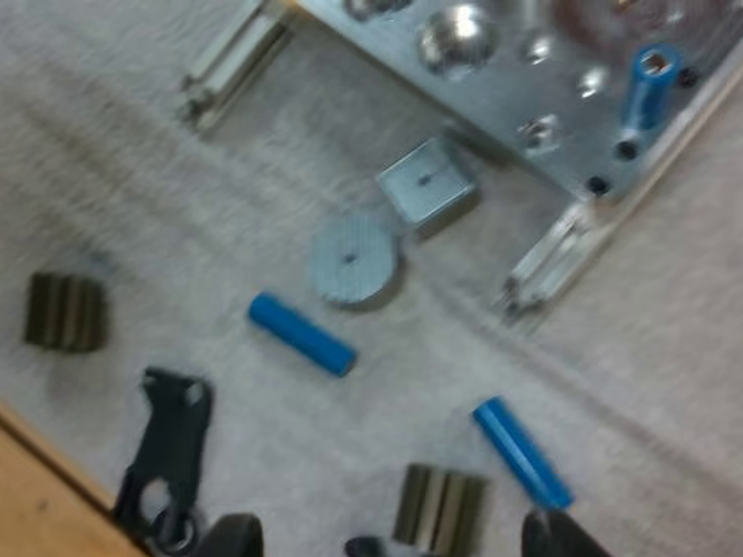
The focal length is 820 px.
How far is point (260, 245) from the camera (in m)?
0.482
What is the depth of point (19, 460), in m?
0.487
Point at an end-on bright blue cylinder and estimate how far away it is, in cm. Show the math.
Location: (657, 66)
Endpoints: (632, 83), (670, 90)
Apparent size = √((670 − 632)² + (90 − 83)²) = 39 px
Real size ≈ 1.6 cm
Distance from the camera = focal length × real size ÷ apparent size = 820 × 1.6 ÷ 39 = 33.6 cm
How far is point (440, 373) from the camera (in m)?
0.448
